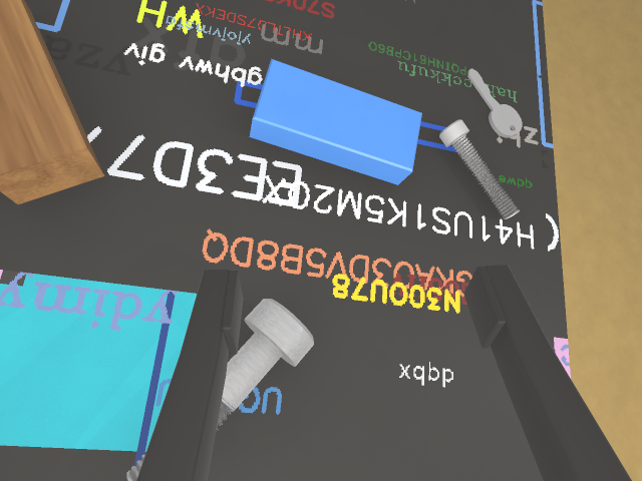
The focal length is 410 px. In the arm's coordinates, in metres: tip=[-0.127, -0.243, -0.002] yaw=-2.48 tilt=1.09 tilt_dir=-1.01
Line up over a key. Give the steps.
Key: pixel (499, 111)
Where the gripper would land if lowered straight down: (308, 305)
Gap right in the image ≈ 0.126 m
Gap up in the image ≈ 0.124 m
Image right, in the arm's axes = (cos(yaw), sin(yaw)) = (cos(-2.48), sin(-2.48)) = (-0.789, -0.614)
Image up, in the arm's axes = (-sin(yaw), cos(yaw)) = (0.614, -0.789)
Move = gap right × image right + gap up × image up = 0.126 × (-0.789, -0.614) + 0.124 × (0.614, -0.789) = (-0.023, -0.175) m
Goal = tip + move = (-0.127, -0.243) + (-0.023, -0.175) = (-0.150, -0.418) m
Distance to move = √((-0.023)² + (-0.175)²) = 0.177 m
Lined up before the move (within 0.02 m)? 0.177 ≥ 0.02, so no
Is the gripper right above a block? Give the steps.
Block: pixel (336, 123)
Where the gripper would land if lowered straight down: (308, 305)
Gap right in the image ≈ 0.011 m
Gap up in the image ≈ 0.091 m
Image right, in the arm's axes = (cos(yaw), sin(yaw)) = (cos(-2.48), sin(-2.48)) = (-0.789, -0.614)
Image up, in the arm's axes = (-sin(yaw), cos(yaw)) = (0.614, -0.789)
Move = gap right × image right + gap up × image up = 0.011 × (-0.789, -0.614) + 0.091 × (0.614, -0.789) = (0.047, -0.079) m
Goal = tip + move = (-0.127, -0.243) + (0.047, -0.079) = (-0.080, -0.322) m
Distance to move = √(0.047² + (-0.079)²) = 0.092 m
Lined up (within 0.02 m)? 0.092 ≥ 0.02, so no
